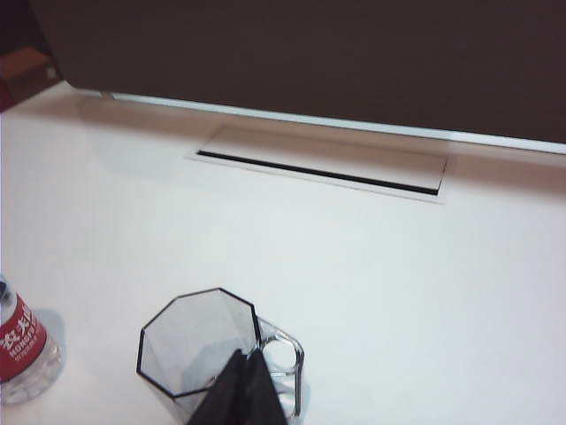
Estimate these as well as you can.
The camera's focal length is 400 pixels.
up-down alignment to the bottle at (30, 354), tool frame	7.3 in down
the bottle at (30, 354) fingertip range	12.3 in
